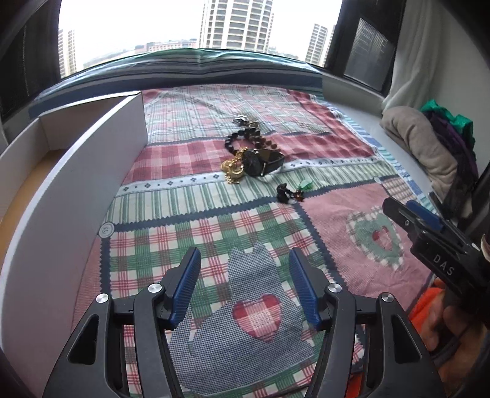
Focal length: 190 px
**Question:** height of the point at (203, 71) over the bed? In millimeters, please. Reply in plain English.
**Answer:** Its height is 60 millimeters.

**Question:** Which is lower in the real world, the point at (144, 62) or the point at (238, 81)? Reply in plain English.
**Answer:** The point at (238, 81) is lower.

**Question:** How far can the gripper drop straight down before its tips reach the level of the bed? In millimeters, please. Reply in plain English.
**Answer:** The tips are 61 millimeters up.

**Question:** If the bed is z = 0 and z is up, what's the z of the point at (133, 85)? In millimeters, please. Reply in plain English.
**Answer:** It's 43 millimeters up.

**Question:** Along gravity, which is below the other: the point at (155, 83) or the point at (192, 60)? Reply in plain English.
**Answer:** The point at (155, 83) is lower.

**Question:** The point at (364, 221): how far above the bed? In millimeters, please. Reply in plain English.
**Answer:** It's 0 millimeters up.

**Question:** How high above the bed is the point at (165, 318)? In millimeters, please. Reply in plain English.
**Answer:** It's 100 millimeters up.

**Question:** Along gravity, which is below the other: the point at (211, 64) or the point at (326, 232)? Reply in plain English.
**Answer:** It's the point at (326, 232).

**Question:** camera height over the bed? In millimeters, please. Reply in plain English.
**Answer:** The camera is at 182 millimeters.

